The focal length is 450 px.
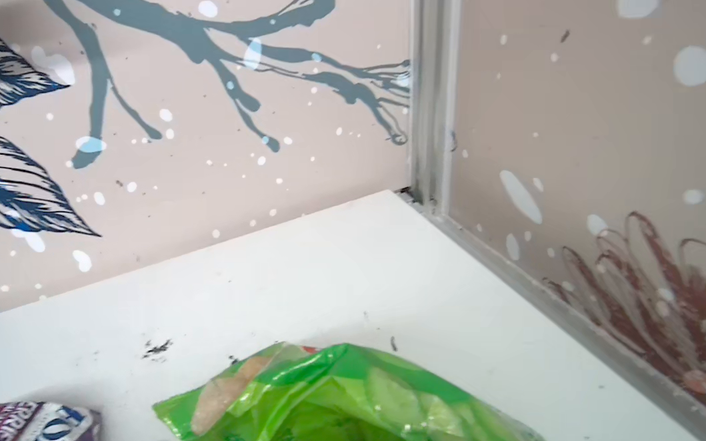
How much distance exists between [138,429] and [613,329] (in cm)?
43.3

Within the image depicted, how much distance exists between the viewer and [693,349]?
40.6 cm

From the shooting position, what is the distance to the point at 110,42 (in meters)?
0.42

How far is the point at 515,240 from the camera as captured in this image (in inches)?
21.68

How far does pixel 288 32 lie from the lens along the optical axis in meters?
0.50

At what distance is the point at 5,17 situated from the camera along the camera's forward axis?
369 millimetres

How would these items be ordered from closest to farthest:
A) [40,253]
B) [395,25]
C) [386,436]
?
[386,436] → [40,253] → [395,25]

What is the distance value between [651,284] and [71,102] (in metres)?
0.55

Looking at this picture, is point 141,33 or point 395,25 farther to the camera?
point 395,25

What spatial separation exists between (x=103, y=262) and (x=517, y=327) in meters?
0.45

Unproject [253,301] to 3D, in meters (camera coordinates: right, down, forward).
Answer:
(-0.106, 0.079, 0.457)

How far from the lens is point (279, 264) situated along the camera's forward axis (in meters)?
0.51

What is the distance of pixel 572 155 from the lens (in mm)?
450

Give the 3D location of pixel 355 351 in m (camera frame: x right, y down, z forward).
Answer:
(0.000, 0.060, 0.224)

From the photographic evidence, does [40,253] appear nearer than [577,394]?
No

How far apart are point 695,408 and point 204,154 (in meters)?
0.50

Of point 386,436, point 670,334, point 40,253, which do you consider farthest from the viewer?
point 40,253

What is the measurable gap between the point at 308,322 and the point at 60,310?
0.28m

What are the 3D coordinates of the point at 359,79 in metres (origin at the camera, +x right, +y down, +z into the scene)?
(0.003, -0.160, 0.564)

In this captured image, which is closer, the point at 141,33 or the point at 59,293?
the point at 141,33

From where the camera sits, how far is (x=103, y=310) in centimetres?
44.7

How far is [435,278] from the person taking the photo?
480 mm

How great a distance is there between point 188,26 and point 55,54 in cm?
13.6
